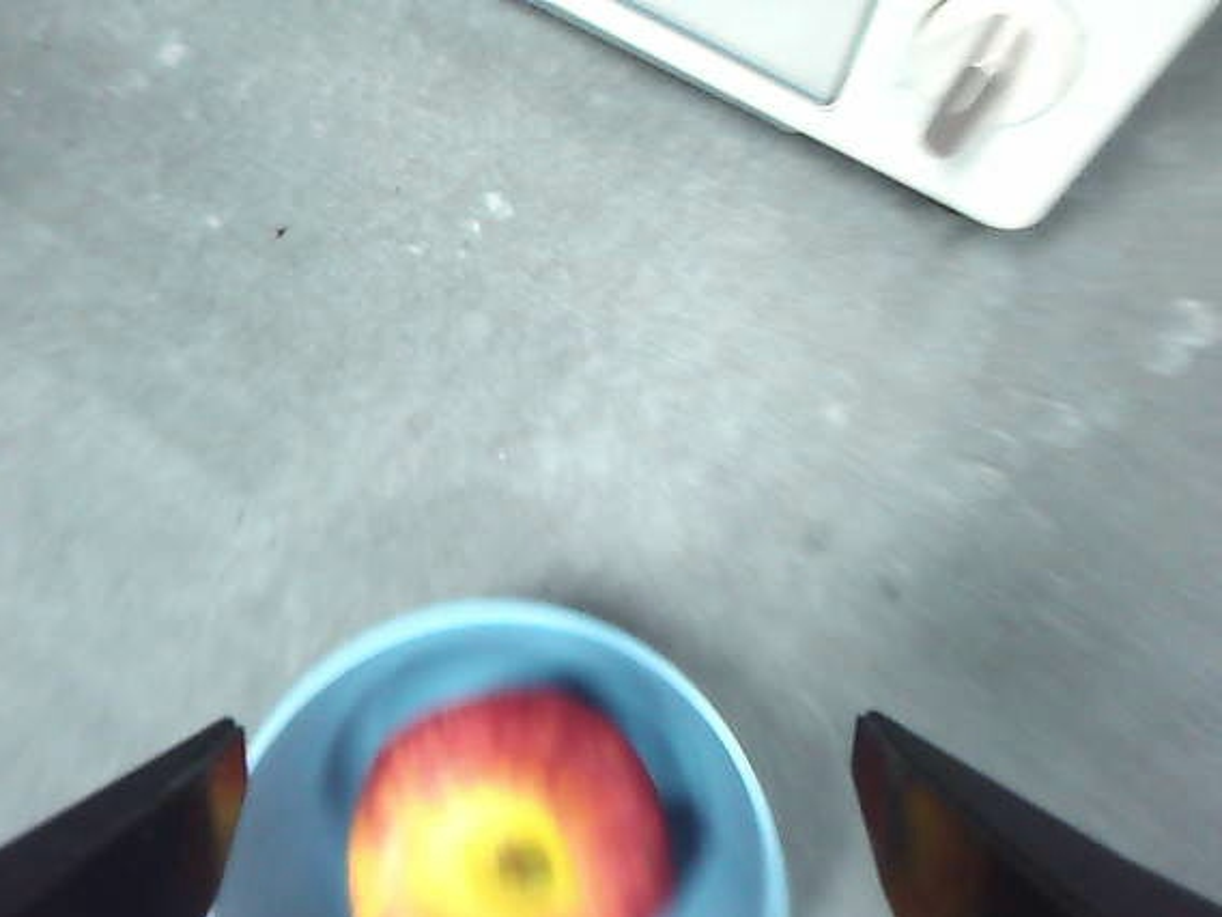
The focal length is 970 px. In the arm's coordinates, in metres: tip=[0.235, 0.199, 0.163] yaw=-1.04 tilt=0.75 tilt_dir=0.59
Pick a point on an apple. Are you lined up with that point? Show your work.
Apple: at (506, 870)
Going straight down, the gripper lands at: (572, 802)
Offset right in the image ≈ -0.013 m
Offset up in the image ≈ -0.012 m
Image right, in the arm's axes = (cos(yaw), sin(yaw)) = (cos(-1.04), sin(-1.04)) = (0.506, -0.862)
Image up, in the arm's axes = (-sin(yaw), cos(yaw)) = (0.862, 0.506)
Move = offset right * image right + offset up * image up = -0.013 * (0.506, -0.862) + (-0.012) * (0.862, 0.506) = (-0.017, 0.005) m
Target = tip + move = (0.235, 0.199) + (-0.017, 0.005) = (0.218, 0.204) m
Length of the move = sqrt((-0.017)^2 + 0.005^2) = 0.018 m
Lined up (within 0.02 m)? 0.018 < 0.02, so yes
